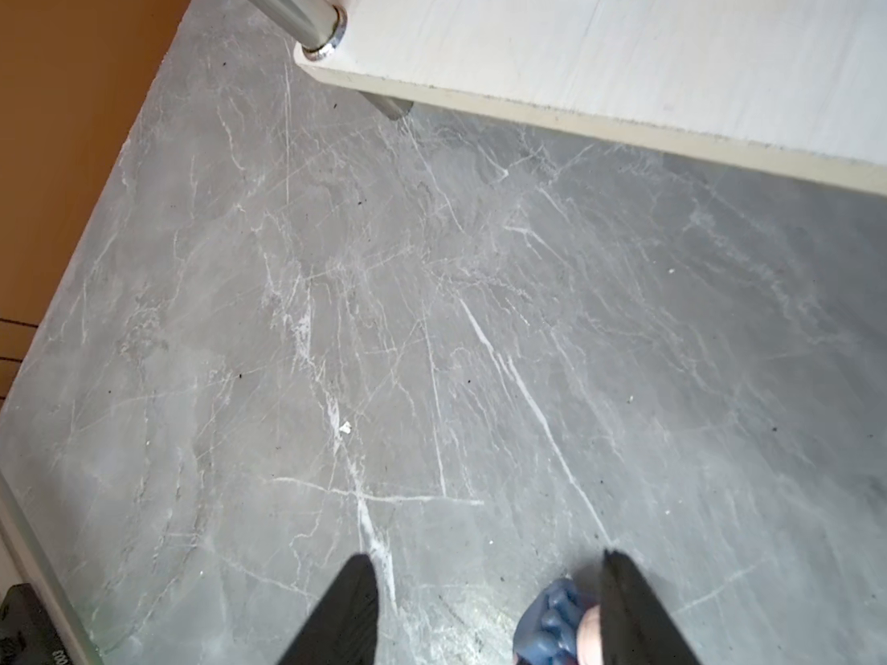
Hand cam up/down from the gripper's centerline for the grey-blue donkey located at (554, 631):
down
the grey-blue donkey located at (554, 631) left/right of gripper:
right
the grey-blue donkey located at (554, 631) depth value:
0.184 m
